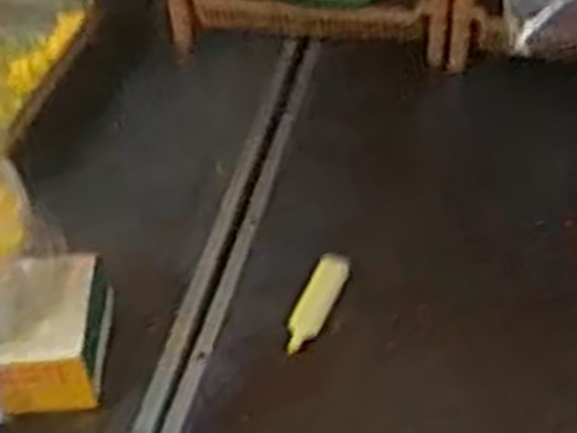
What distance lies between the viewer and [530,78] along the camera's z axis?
3.578 feet

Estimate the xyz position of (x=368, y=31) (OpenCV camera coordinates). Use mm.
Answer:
(86, -198, 1182)

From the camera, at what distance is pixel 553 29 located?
41.65 inches

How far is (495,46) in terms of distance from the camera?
110.2 centimetres

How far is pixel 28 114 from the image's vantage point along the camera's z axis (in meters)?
1.07

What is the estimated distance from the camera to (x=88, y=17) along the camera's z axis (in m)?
1.17

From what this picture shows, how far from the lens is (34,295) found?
2.558 ft

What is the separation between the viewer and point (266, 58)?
1.17m

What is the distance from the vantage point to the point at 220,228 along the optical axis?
2.994 ft

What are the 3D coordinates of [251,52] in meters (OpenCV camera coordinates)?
(-0.039, -0.173, 1.173)

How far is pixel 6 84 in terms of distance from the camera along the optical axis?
112.6 centimetres

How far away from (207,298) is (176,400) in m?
0.10

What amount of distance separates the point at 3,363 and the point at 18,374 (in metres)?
0.02

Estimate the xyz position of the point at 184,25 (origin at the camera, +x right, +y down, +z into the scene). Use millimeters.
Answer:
(-111, -203, 1180)
